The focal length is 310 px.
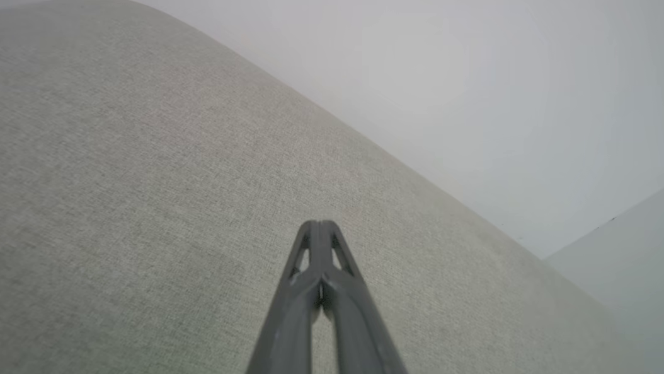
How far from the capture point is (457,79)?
551mm

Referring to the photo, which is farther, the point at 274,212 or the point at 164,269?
the point at 274,212

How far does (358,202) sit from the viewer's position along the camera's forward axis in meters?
0.299

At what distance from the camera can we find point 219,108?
28.5 centimetres

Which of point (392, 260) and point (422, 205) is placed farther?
point (422, 205)

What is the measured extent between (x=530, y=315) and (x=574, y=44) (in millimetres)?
439

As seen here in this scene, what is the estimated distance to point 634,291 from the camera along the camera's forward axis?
74.1 cm

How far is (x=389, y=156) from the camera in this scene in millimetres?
432

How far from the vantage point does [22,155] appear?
0.158 meters

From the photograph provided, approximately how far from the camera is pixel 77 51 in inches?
9.59

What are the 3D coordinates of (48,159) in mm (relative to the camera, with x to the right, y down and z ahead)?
(-162, -16, 165)

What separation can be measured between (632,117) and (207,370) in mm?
773

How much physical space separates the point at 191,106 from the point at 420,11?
40.3 centimetres

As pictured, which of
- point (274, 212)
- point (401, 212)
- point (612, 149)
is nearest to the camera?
point (274, 212)

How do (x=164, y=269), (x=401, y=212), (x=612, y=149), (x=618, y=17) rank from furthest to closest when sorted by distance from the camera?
(x=612, y=149), (x=618, y=17), (x=401, y=212), (x=164, y=269)

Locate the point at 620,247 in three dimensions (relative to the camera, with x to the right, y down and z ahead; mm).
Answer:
(721, 152, 776)

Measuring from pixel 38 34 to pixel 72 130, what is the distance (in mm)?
133

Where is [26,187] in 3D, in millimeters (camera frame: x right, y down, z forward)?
(-159, 0, 150)

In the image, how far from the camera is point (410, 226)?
322 millimetres

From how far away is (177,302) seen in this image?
156 millimetres

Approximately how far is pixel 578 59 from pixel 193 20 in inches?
25.65

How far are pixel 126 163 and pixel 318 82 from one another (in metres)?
0.429

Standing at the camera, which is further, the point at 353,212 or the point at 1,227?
the point at 353,212
